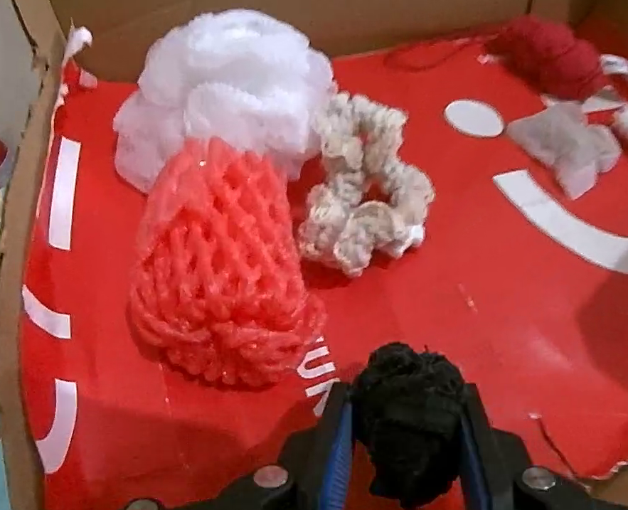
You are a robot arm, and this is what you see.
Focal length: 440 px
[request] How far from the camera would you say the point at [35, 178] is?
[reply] roughly 0.133 metres
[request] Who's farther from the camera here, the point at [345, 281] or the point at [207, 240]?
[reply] the point at [345, 281]
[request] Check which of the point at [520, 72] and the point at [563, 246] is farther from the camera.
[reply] the point at [520, 72]
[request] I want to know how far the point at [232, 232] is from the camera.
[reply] roughly 0.126 metres
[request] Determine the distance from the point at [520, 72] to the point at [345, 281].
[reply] roughly 0.182 metres
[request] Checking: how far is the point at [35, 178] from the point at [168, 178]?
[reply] roughly 0.057 metres
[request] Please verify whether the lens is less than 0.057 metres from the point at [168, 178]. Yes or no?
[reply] no
